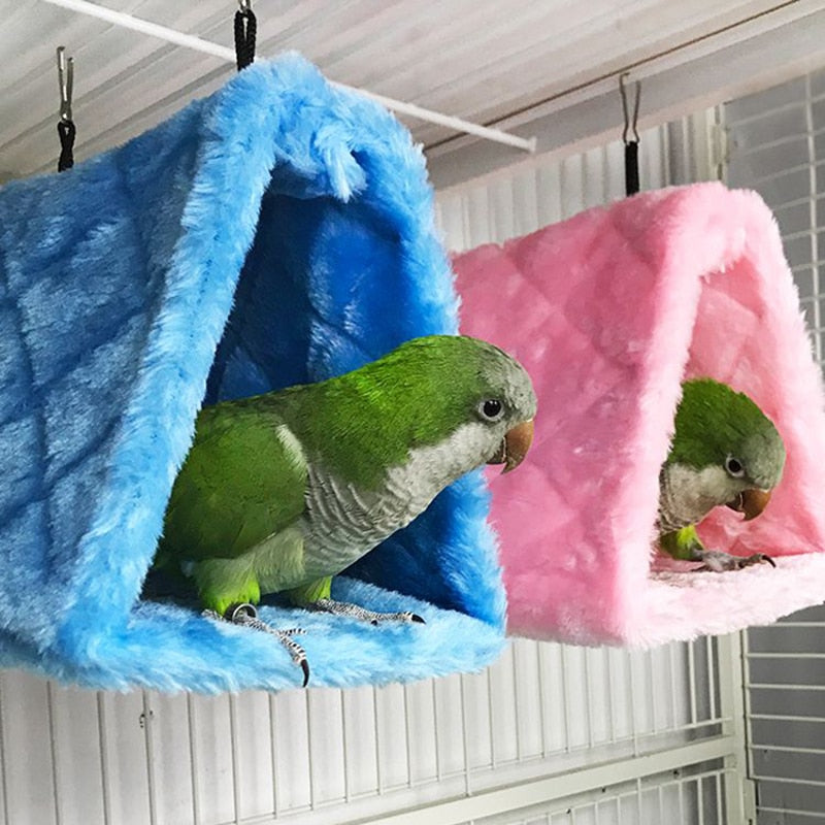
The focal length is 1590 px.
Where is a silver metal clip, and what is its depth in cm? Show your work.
Pixel: (65, 83)
Opposite edges: (64, 46), (65, 121)
Size in the image = sqrt((65 - 64)^2 + (121 - 46)^2) = 75 px
Physical size ≈ 3.0 cm
Depth = focal length * physical size / size in the image = 1590 * 3.0 / 75 = 63.6 cm
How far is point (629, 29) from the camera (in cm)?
69.3
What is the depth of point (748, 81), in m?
0.693
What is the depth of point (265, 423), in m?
0.550
